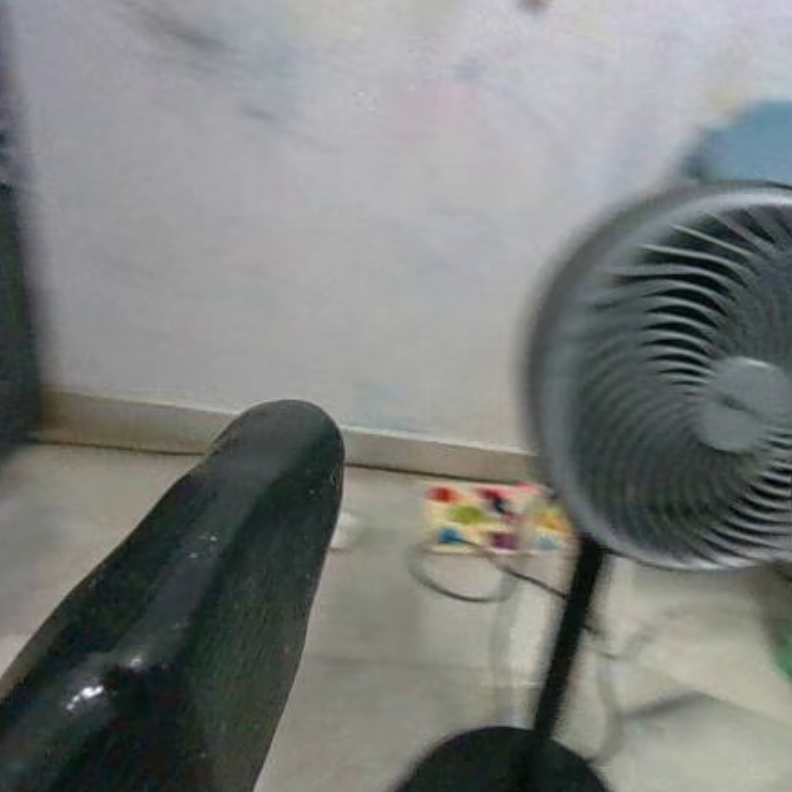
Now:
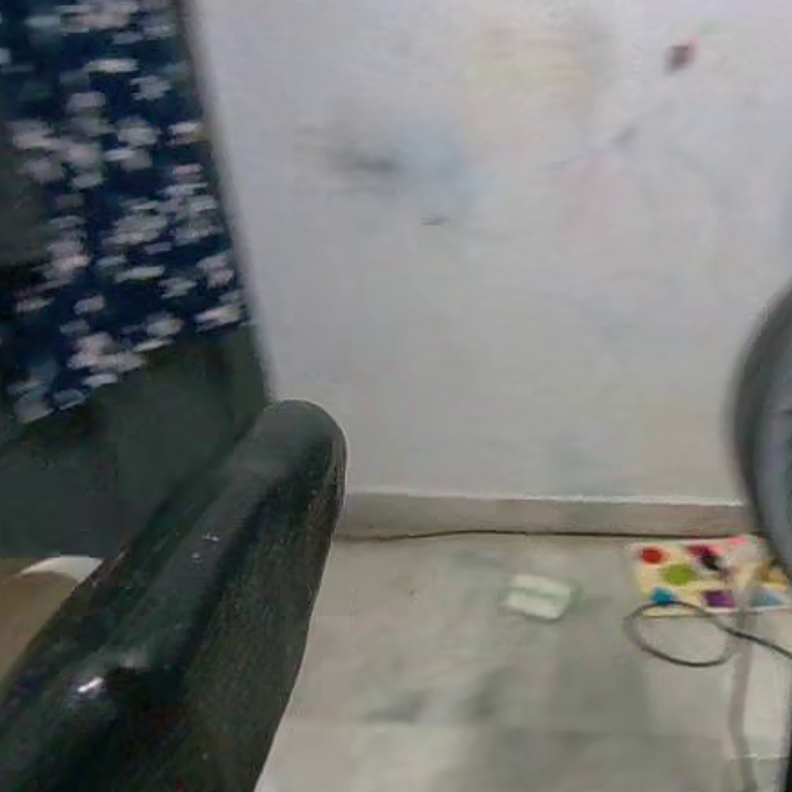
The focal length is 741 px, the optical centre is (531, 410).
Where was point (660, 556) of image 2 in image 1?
[451, 496]
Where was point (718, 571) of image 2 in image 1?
[505, 514]
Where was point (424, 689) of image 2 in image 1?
hidden
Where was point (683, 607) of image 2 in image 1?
[468, 546]
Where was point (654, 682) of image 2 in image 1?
[430, 614]
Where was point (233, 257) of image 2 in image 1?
[5, 105]
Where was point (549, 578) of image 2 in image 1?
hidden
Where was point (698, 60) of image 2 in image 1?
[550, 8]
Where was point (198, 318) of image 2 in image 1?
out of view
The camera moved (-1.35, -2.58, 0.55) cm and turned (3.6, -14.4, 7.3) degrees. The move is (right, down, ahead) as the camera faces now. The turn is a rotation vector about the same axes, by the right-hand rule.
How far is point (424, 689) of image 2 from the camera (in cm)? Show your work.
Match in image 1: hidden, so can't triangulate
Depth ≈ 105.4 cm
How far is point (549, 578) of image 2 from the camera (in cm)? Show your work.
Match in image 1: hidden, so can't triangulate
Depth ≈ 124.7 cm
